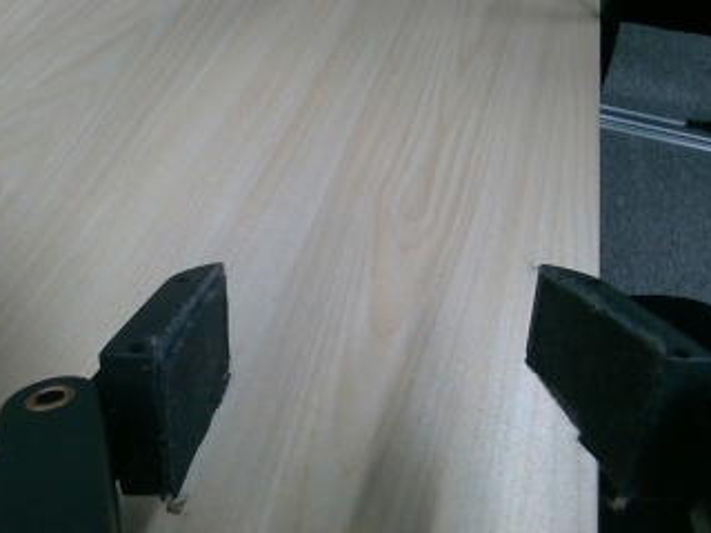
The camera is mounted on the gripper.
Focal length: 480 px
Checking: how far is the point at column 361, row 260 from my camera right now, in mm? ~176 mm
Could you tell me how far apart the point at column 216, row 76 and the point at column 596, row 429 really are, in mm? ~221 mm
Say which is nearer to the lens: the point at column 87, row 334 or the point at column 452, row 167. the point at column 87, row 334
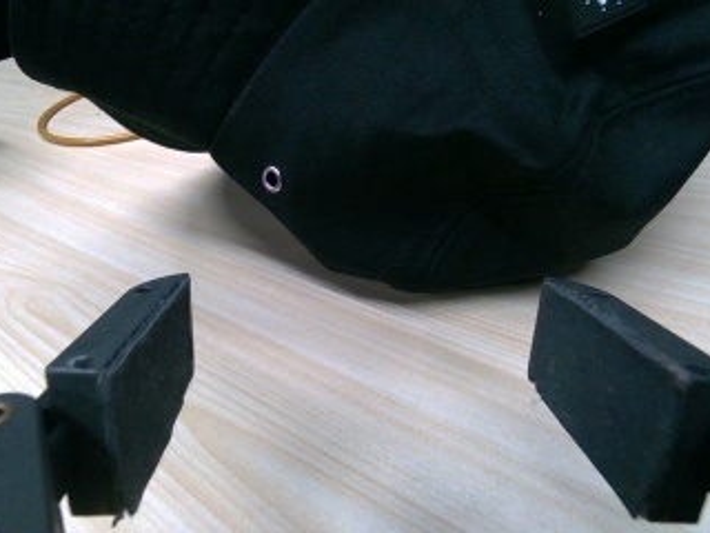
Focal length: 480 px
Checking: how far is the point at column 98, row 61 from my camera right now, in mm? ~163 mm
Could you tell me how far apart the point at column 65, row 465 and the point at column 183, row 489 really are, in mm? ~85 mm
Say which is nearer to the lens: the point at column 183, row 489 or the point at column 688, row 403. the point at column 688, row 403
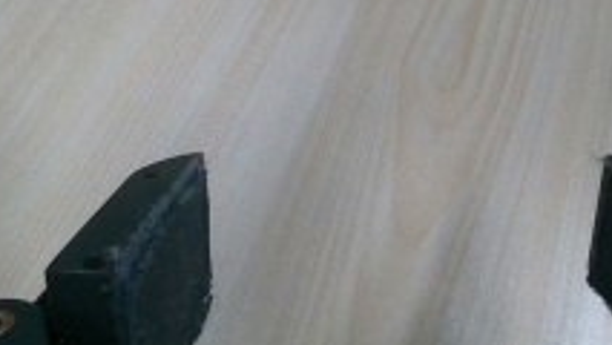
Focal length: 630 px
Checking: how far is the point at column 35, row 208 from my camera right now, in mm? ~169 mm
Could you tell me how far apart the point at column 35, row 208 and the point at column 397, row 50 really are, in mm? ~113 mm
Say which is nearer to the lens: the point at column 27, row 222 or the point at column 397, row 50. the point at column 27, row 222
